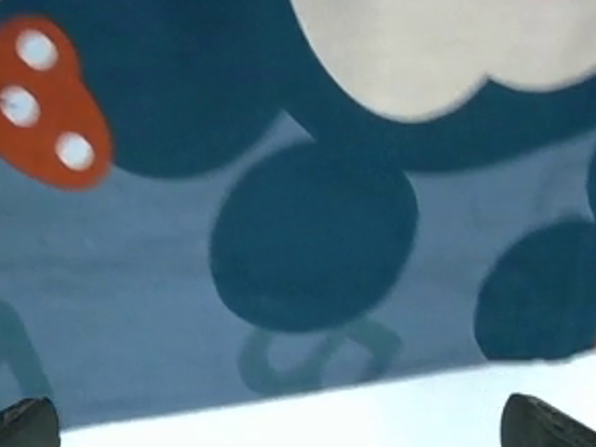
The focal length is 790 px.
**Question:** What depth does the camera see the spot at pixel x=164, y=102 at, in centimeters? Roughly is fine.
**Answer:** 24cm

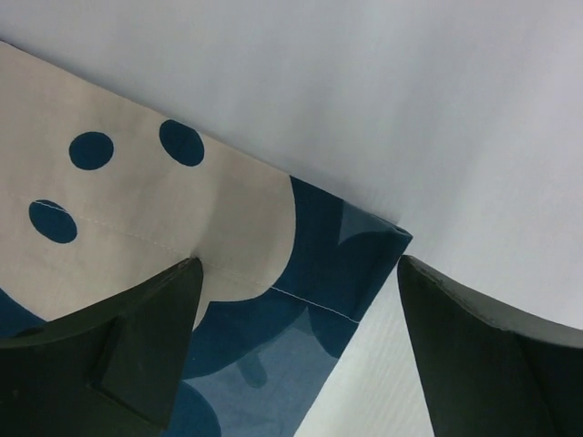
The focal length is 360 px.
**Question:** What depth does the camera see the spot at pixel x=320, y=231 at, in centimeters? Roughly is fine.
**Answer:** 15cm

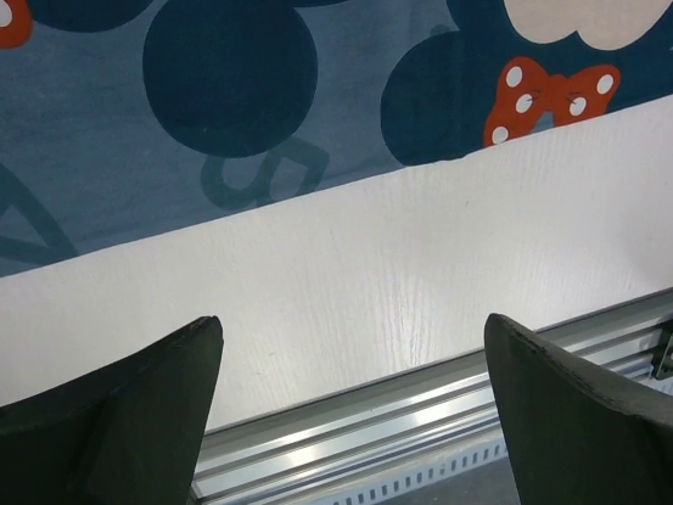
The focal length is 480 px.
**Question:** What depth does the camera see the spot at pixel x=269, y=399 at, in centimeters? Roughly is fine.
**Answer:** 32cm

